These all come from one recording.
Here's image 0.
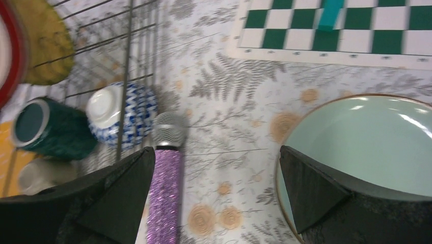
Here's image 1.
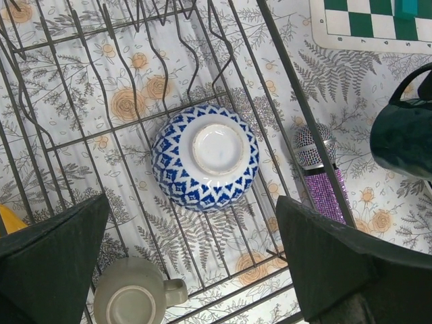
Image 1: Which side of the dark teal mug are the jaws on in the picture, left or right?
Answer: left
